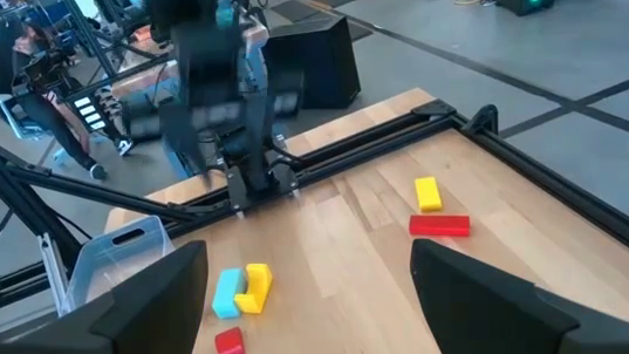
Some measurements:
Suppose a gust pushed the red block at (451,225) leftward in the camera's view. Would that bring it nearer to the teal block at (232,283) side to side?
Yes
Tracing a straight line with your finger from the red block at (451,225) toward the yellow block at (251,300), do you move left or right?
Left
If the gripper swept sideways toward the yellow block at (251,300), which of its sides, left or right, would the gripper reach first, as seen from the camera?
Right
